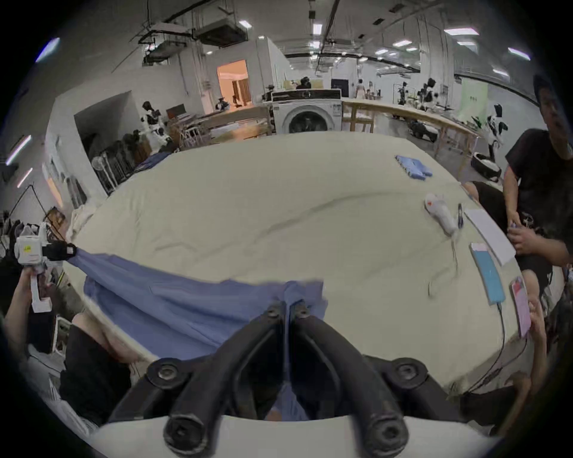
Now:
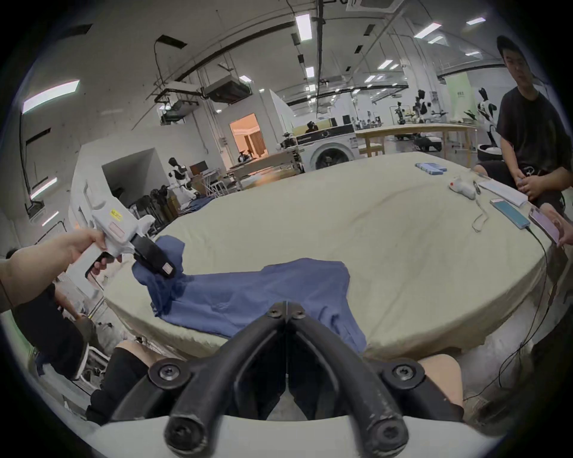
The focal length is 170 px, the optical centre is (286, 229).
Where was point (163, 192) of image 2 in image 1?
[135, 137]
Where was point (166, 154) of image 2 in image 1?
[142, 97]
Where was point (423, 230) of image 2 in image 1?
[356, 272]
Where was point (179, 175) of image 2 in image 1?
[152, 120]
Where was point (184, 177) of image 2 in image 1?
[157, 122]
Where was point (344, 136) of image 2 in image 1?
[328, 101]
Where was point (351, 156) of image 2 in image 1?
[331, 124]
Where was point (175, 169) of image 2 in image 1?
[149, 114]
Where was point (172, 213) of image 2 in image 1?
[141, 159]
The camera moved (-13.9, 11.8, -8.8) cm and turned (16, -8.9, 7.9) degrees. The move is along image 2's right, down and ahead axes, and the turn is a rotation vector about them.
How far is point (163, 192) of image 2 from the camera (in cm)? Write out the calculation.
Match in image 1: (135, 137)
Lens distortion: too large to triangulate
Estimated depth: about 391.4 cm
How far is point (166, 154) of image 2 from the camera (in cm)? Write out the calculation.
Match in image 1: (142, 97)
Lens distortion: too large to triangulate
Estimated depth: about 412.9 cm
